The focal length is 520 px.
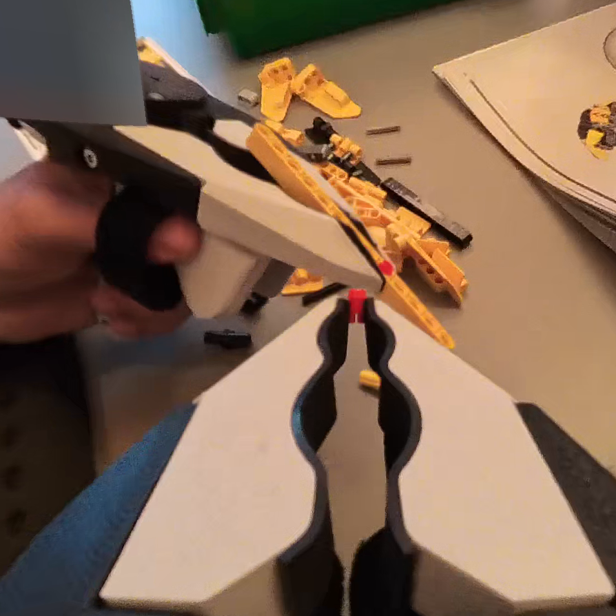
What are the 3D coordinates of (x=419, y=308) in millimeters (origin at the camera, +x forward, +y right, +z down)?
(177, 39, 1)

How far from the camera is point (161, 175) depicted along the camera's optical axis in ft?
0.571

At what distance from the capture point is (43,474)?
0.782ft

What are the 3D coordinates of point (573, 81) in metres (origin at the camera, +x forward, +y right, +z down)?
(0.364, 0.189, -0.157)

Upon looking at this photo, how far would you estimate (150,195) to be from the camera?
7.26 inches

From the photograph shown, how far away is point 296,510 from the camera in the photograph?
0.073 metres

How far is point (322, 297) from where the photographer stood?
0.294 metres

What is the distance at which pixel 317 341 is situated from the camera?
11.3 cm

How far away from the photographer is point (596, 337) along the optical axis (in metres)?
0.250

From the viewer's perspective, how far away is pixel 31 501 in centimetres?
23.1

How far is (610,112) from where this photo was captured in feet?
1.106
